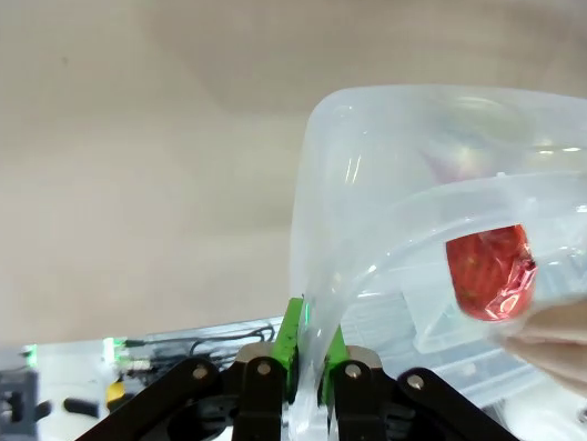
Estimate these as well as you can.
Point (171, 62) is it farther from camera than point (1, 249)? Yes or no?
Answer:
no
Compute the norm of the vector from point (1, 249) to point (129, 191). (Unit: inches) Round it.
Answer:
about 6 inches
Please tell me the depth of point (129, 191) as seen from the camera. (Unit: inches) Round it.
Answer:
about 12 inches
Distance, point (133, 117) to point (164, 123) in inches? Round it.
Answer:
about 1 inch
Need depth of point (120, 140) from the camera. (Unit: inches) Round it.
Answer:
about 11 inches
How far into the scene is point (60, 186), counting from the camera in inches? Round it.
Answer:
about 11 inches
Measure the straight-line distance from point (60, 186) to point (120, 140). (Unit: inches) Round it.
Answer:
about 3 inches
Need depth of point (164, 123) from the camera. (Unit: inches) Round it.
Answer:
about 11 inches
